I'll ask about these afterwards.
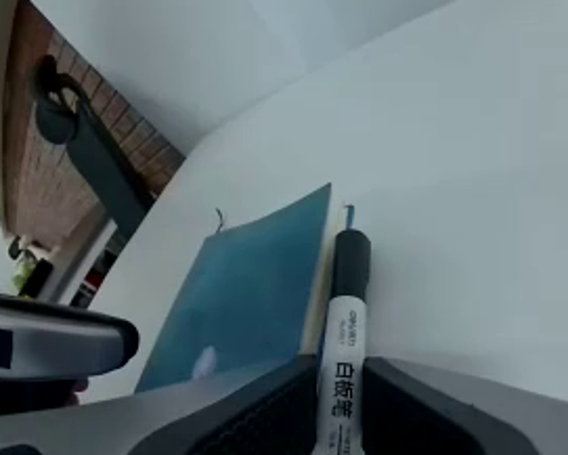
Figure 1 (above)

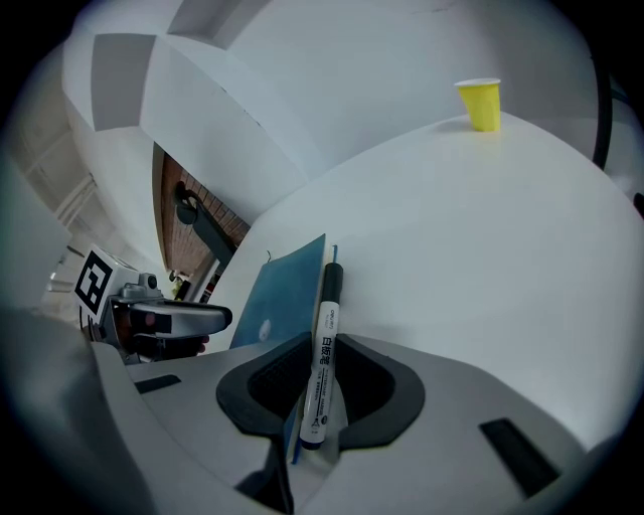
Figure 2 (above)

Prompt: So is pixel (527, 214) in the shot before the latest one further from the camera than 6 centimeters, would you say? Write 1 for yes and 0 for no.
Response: 1

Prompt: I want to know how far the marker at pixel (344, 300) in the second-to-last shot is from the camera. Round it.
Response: About 13 centimeters from the camera.

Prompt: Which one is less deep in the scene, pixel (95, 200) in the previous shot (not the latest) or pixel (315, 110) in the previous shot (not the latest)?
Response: Pixel (315, 110) in the previous shot (not the latest) is nearer the lens.

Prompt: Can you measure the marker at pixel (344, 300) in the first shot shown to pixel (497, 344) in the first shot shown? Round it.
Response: 6 centimeters

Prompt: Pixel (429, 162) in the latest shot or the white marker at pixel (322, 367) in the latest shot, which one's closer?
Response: The white marker at pixel (322, 367) in the latest shot is nearer.

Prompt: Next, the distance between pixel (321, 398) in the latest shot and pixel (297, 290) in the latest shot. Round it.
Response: 10 centimeters

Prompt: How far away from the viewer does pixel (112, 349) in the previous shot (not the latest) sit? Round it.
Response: 16 centimeters from the camera.

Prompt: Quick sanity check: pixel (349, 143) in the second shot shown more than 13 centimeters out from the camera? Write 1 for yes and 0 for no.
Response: 1

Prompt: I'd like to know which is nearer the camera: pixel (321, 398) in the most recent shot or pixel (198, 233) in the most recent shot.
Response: Going with pixel (321, 398) in the most recent shot.

